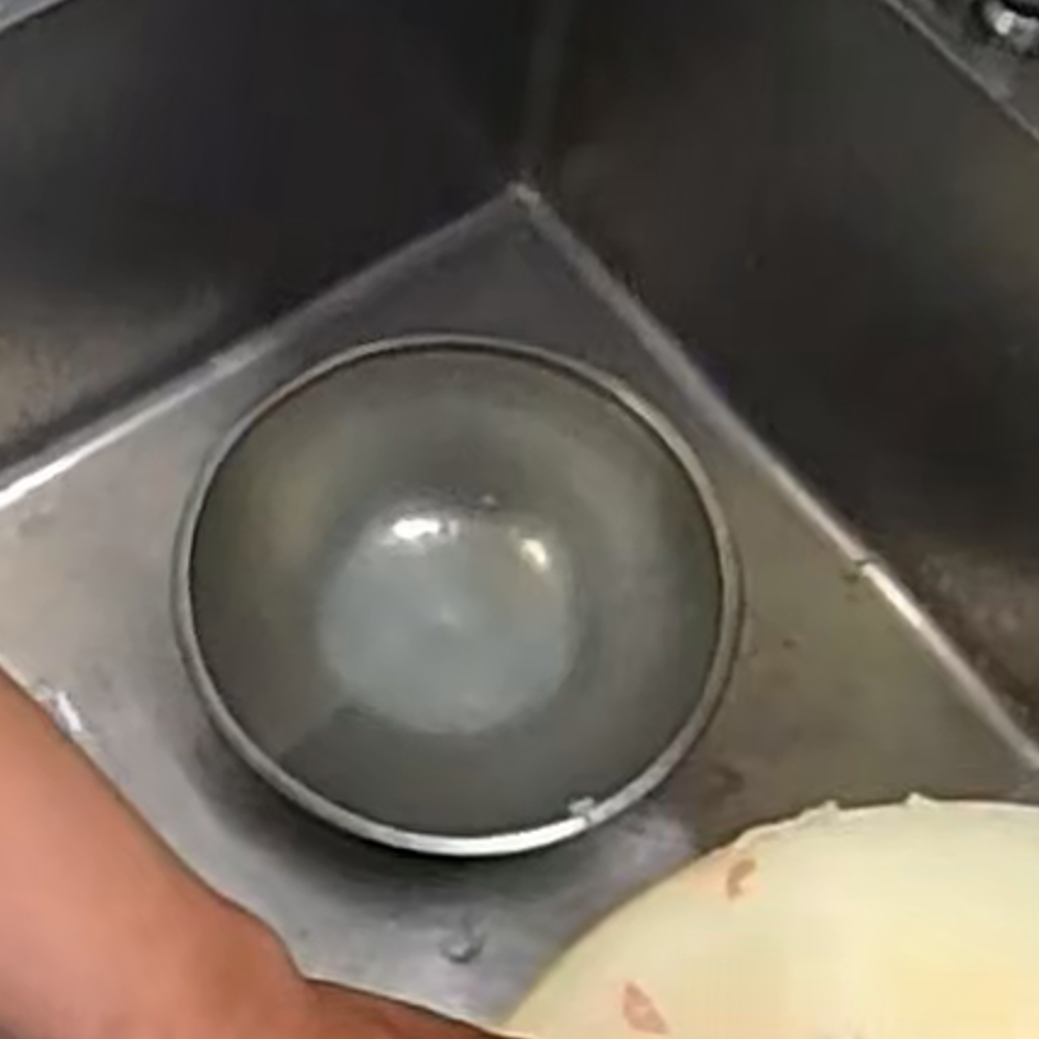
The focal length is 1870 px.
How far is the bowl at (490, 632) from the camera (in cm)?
97.8
